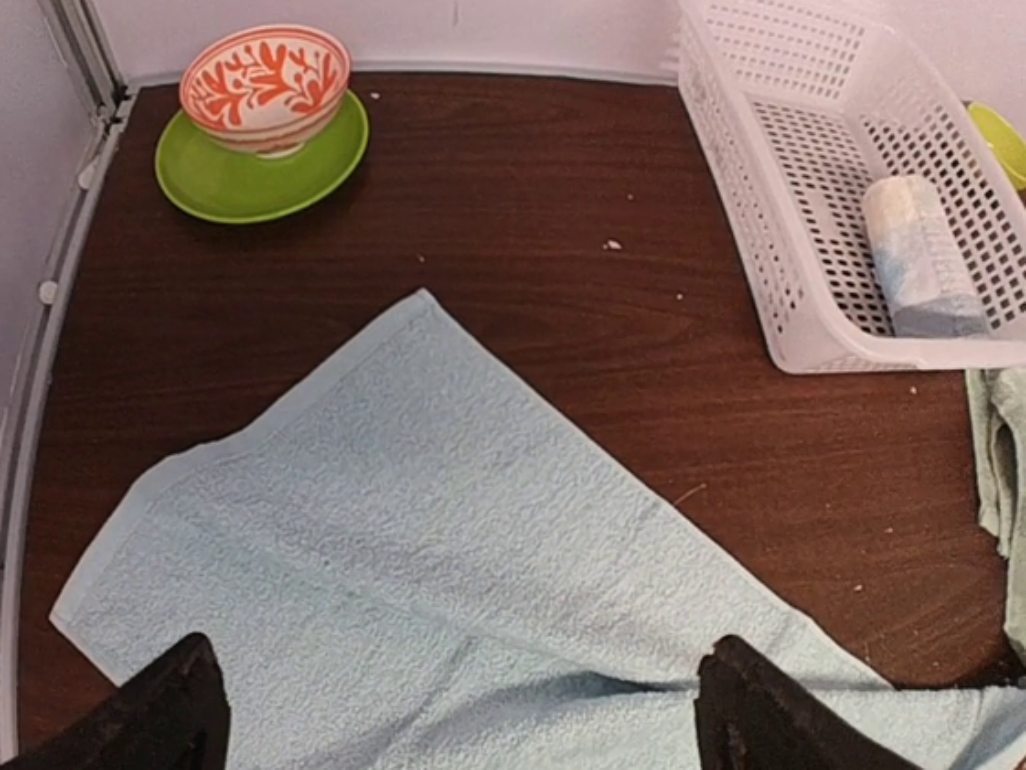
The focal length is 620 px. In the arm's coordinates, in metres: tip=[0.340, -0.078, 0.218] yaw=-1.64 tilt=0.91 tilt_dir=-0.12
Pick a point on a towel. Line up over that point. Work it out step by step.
Towel: at (929, 293)
Going straight down, the gripper lands at: (432, 664)
Gap right in the picture ≈ 0.339 m
Gap up in the picture ≈ 0.207 m
Picture right, in the arm's axes = (cos(yaw), sin(yaw)) = (cos(-1.64), sin(-1.64)) = (-0.069, -0.998)
Picture up, in the arm's axes = (-sin(yaw), cos(yaw)) = (0.998, -0.069)
Move = gap right · picture right + gap up · picture up = 0.339 · (-0.069, -0.998) + 0.207 · (0.998, -0.069) = (0.183, -0.353) m
Target = tip + move = (0.340, -0.078) + (0.183, -0.353) = (0.523, -0.431) m
Length of the move = √(0.183² + (-0.353)²) = 0.398 m
Already lined up (within 0.02 m)? 0.398 ≥ 0.02, so no
